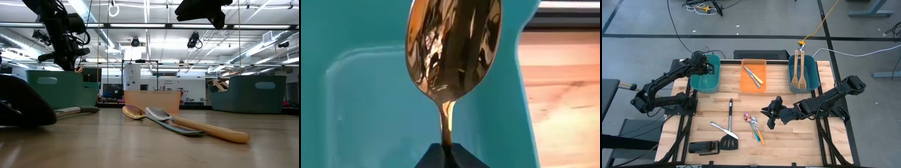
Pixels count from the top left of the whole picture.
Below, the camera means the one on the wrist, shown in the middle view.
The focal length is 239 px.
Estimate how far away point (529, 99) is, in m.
0.260
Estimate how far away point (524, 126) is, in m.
0.177
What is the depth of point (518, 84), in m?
0.181
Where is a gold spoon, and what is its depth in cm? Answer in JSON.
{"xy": [453, 39], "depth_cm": 9.7}
